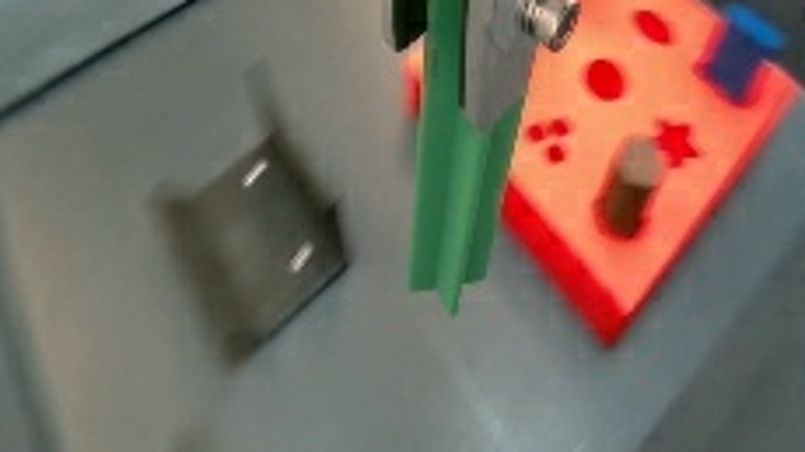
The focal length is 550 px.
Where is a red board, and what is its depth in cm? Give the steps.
Position in the image: (638, 47)
Edge pixels: (529, 248), (708, 10)
Size in pixels = √((708 - 529)² + (248 - 10)²) = 298 px
Physical size ≈ 23.5 cm
Distance from the camera = focal length × physical size / size in pixels = 550 × 23.5 / 298 = 43.4 cm
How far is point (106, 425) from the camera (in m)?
0.38
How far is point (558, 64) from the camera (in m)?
0.46
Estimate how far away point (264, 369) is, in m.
0.40
